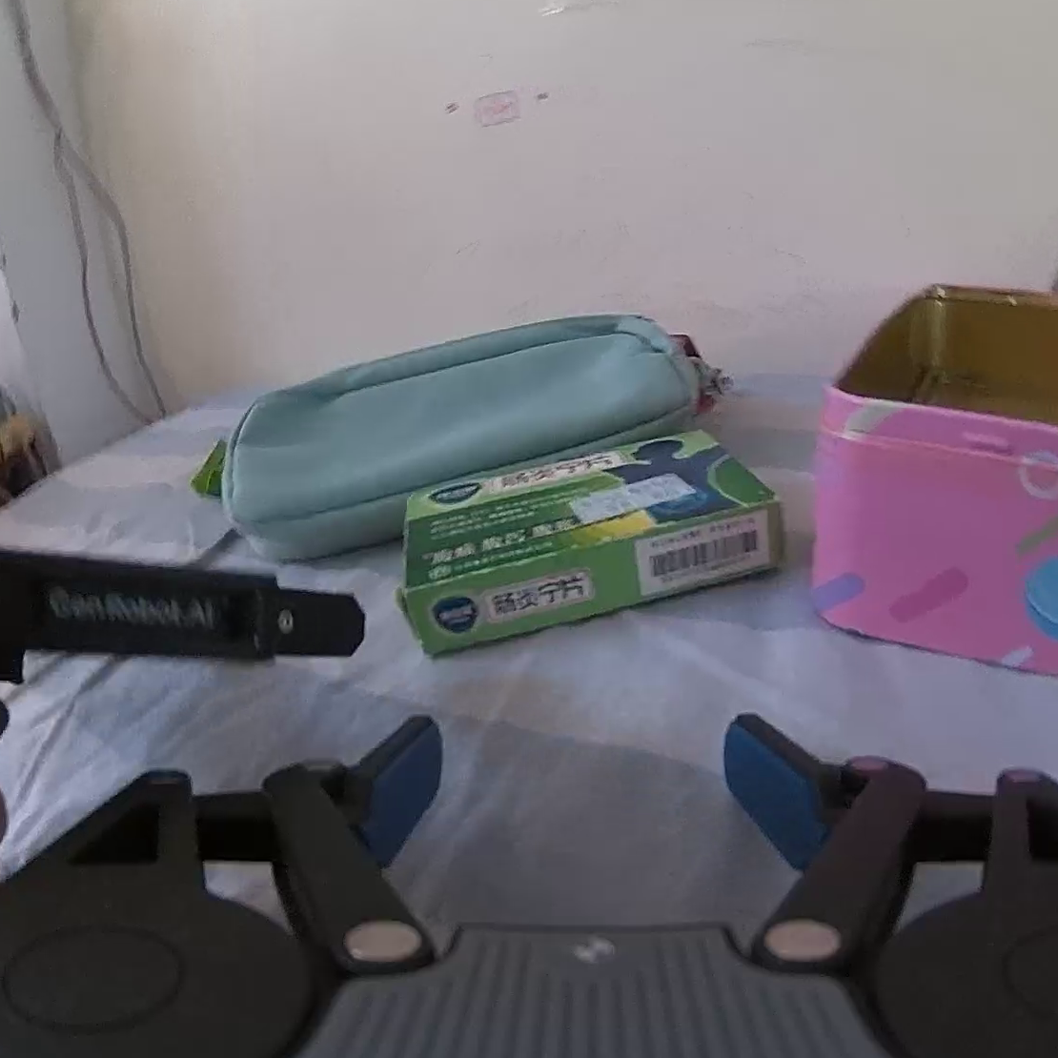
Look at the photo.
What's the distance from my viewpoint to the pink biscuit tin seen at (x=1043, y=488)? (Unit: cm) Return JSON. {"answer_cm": 14.2}
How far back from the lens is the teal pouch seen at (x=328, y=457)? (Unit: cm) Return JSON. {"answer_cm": 28.9}
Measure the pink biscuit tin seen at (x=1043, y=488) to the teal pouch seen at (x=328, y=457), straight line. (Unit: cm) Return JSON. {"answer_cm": 26.7}
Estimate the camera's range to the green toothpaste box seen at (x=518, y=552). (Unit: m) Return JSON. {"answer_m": 0.217}
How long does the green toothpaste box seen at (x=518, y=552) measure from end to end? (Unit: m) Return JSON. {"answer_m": 0.121}
